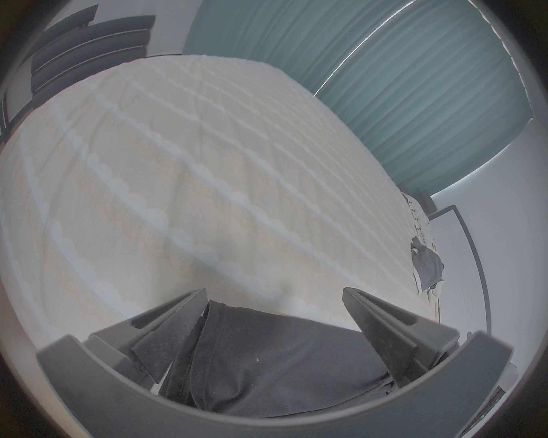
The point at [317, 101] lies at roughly 77 centimetres from the camera.
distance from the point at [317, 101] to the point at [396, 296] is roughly 107 centimetres
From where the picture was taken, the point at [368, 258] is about 29 centimetres away.
